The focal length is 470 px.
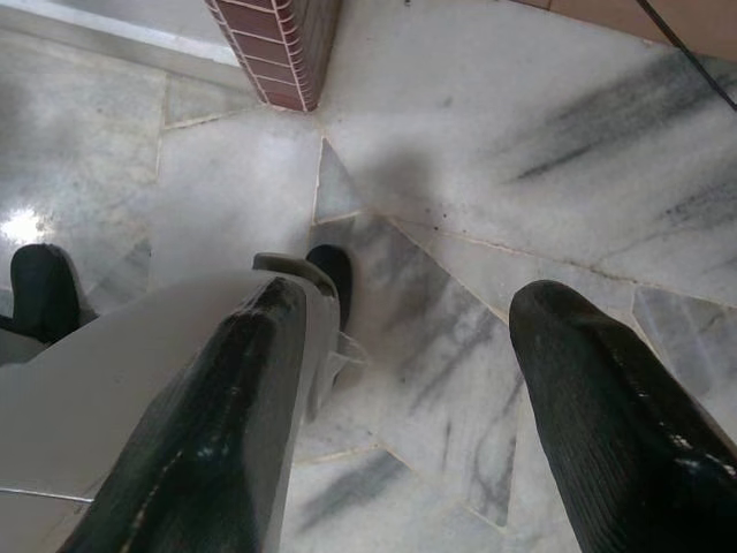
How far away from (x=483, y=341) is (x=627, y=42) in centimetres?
44.2

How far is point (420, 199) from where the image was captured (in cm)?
63.6

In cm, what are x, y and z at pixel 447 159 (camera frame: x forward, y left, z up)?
(63.8, -10.5, 15.5)

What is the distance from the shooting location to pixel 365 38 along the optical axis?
24.12 inches

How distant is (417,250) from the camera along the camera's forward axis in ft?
2.094

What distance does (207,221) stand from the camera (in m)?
0.631

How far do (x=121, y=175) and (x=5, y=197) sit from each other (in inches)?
6.06

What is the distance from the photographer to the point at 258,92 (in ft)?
1.903

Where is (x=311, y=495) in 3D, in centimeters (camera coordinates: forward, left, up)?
(64.4, 8.1, -30.5)

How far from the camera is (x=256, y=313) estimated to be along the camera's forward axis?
7.8 centimetres

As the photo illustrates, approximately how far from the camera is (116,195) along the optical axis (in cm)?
62.5

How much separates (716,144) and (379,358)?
1.759 feet

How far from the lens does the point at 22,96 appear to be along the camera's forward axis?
2.009ft

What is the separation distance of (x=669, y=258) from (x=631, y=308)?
0.272ft

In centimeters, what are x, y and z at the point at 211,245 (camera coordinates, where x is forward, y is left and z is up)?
(63.2, 21.5, 3.7)

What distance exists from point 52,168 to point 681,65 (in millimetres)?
845

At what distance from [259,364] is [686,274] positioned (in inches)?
28.44

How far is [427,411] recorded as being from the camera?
64.4 cm
